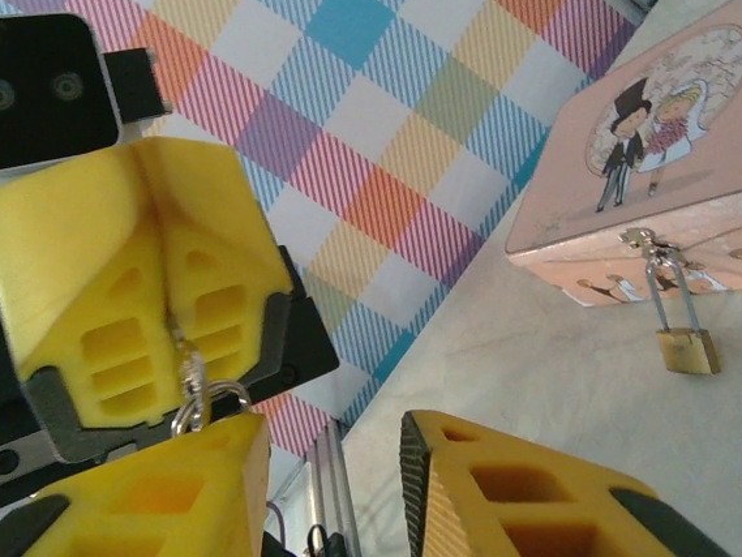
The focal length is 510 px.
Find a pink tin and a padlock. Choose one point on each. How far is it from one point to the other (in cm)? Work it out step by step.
Pink tin: pixel (647, 151), depth ~ 33.2 cm
Padlock: pixel (687, 347), depth ~ 30.6 cm
Offset in the image plane ~ 12.3 cm
Depth offset = 33.2 - 30.6 = 2.6 cm
Distance = sqrt(offset in the image plane**2 + depth offset**2) = sqrt(12.3**2 + 2.6**2) = 12.6 cm
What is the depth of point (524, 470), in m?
0.071
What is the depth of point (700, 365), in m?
0.301
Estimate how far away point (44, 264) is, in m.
0.078
